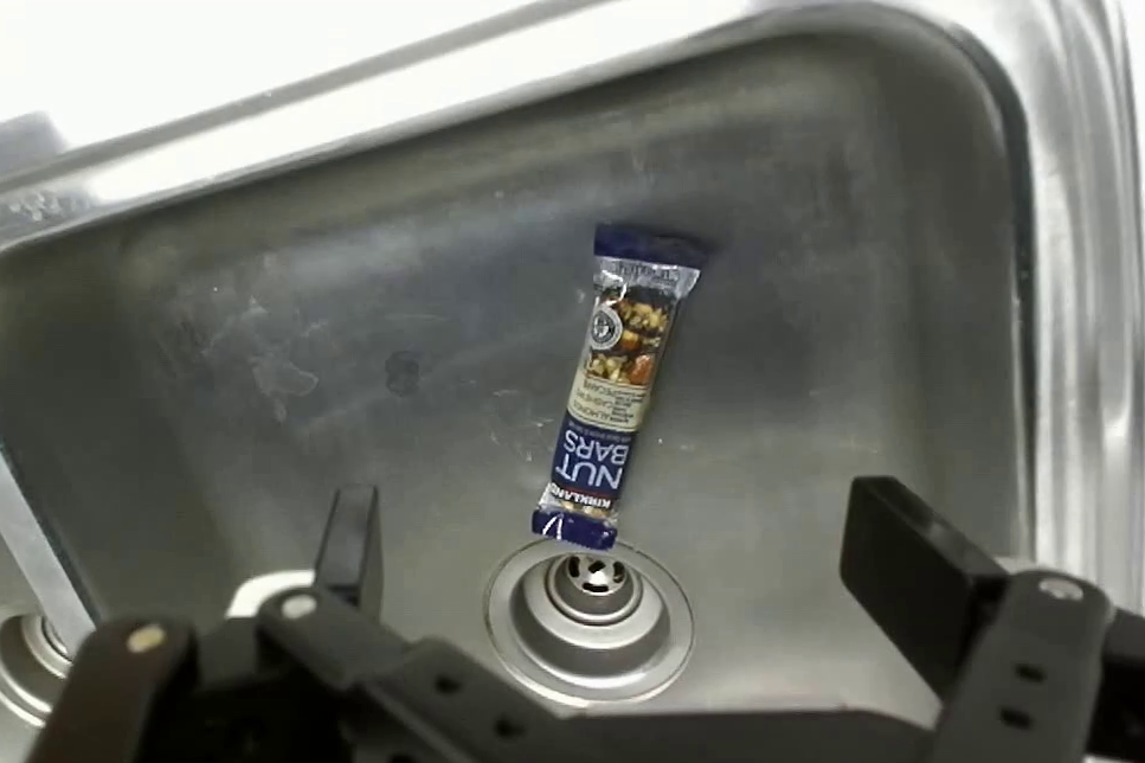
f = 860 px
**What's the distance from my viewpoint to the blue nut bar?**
roughly 0.374m

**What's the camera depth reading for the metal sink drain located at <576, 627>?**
roughly 0.493m

